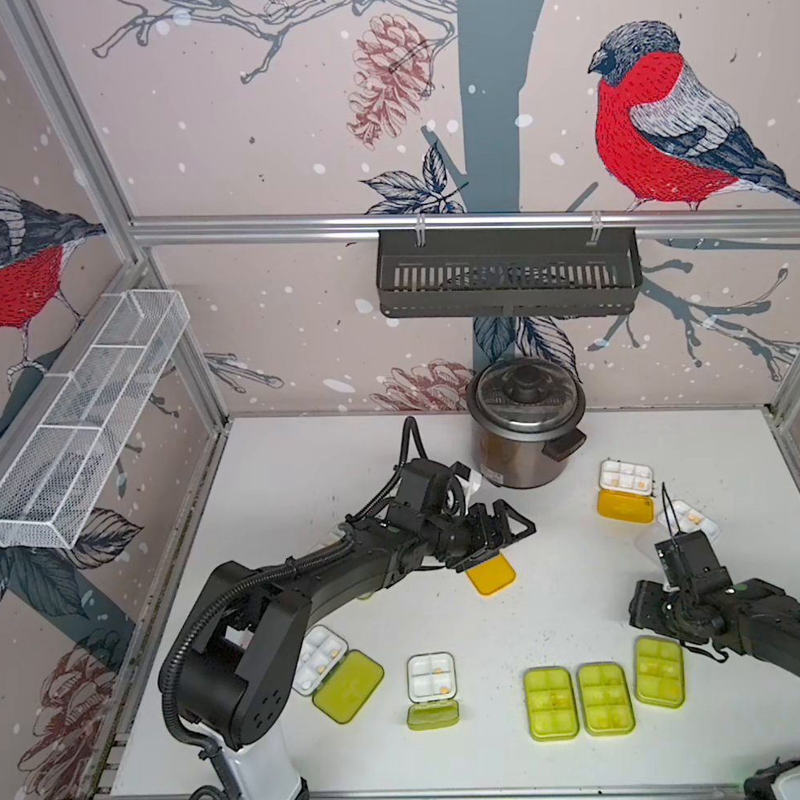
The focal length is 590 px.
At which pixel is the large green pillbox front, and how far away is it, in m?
(606, 694), 0.858 m
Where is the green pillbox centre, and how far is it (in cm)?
(550, 700), 85.5 cm
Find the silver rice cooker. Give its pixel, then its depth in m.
(524, 411), 0.983 m
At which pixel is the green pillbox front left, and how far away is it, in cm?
(341, 679), 88.4 cm
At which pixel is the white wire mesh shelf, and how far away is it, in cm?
(47, 497), 71.4 cm
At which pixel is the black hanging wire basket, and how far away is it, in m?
(597, 271), 0.958 m
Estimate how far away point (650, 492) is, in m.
1.097
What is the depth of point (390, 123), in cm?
86.6
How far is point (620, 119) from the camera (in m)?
0.861
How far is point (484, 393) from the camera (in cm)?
102.3
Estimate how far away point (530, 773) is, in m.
0.814
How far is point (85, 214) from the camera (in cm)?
87.3
